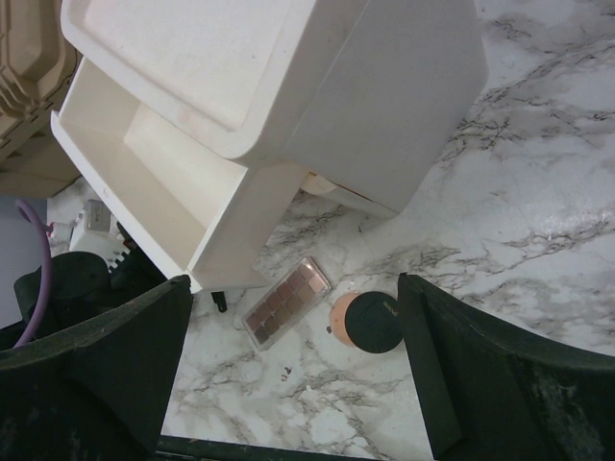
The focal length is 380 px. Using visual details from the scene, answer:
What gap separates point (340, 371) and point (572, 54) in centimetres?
39.5

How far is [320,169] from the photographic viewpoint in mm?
256

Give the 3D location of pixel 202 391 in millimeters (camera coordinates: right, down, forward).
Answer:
(-154, 225, 533)

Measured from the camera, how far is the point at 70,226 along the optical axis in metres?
0.439

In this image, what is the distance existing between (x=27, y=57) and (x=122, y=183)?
26.4 cm

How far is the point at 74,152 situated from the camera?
340 millimetres

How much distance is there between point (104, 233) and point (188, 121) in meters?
0.253

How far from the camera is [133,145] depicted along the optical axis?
406 mm

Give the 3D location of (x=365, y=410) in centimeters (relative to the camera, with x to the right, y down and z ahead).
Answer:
(6.1, 19.5, 41.1)

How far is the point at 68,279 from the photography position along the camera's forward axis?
0.329 m

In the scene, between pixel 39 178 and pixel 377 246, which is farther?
pixel 39 178

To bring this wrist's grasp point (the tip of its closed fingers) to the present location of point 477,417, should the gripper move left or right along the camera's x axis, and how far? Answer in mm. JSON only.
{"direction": "right", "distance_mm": 42}

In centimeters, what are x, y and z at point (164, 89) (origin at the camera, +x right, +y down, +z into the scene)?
(-9.7, -9.5, 24.8)

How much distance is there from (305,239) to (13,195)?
0.640 meters

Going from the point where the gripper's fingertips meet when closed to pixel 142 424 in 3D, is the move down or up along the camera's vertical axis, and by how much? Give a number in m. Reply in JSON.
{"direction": "down", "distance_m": 0.034}

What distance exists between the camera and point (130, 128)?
40.6 centimetres

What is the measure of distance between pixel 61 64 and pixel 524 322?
583 millimetres

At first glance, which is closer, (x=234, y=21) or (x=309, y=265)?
(x=234, y=21)

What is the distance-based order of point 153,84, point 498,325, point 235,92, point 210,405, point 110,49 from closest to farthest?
1. point 498,325
2. point 235,92
3. point 153,84
4. point 110,49
5. point 210,405

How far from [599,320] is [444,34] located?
10.58 inches

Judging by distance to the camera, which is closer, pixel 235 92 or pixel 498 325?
pixel 498 325

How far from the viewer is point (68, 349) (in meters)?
0.077

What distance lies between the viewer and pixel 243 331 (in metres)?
0.506

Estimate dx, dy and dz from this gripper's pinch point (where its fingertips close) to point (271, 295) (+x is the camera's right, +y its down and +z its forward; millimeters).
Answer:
(-44, 60, 334)

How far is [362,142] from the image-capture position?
0.899ft

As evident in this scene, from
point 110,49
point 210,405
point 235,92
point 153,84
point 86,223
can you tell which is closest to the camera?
point 235,92

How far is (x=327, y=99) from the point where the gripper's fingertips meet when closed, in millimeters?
120
